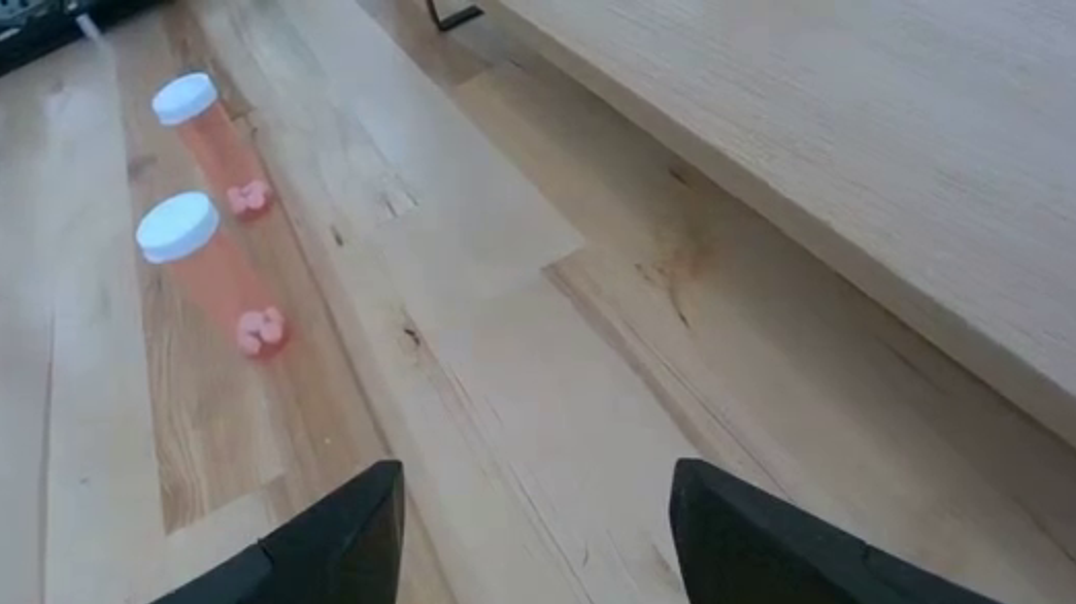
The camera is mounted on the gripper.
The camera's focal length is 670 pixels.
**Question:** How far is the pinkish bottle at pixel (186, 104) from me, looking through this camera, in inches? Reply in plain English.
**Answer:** Looking through the camera, the pinkish bottle at pixel (186, 104) is about 11.0 in away.

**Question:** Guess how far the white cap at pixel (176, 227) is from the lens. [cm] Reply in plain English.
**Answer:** The white cap at pixel (176, 227) sits 21.7 cm from the camera.

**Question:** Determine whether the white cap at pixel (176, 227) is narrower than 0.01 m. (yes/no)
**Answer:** No.

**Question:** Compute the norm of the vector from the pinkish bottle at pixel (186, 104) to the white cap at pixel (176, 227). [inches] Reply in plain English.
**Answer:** In the real scene, the pinkish bottle at pixel (186, 104) and the white cap at pixel (176, 227) are separated by 3.7 in, point to point.

